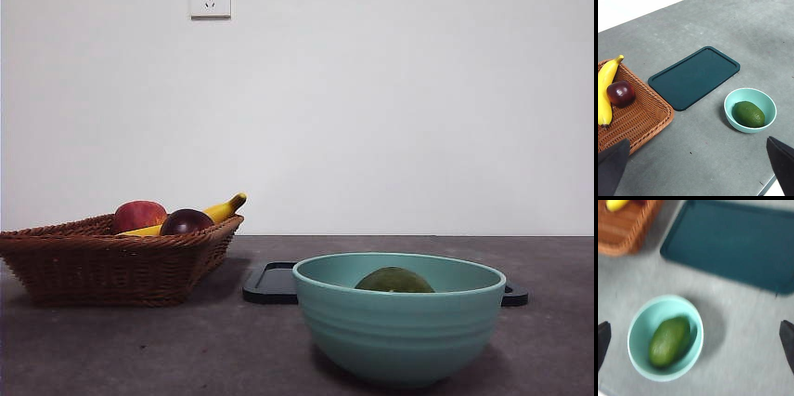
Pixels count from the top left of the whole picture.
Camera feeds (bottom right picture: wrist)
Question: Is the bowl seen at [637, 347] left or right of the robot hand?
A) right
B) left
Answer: B

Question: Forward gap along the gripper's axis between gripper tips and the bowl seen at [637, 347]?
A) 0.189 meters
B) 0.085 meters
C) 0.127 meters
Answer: A

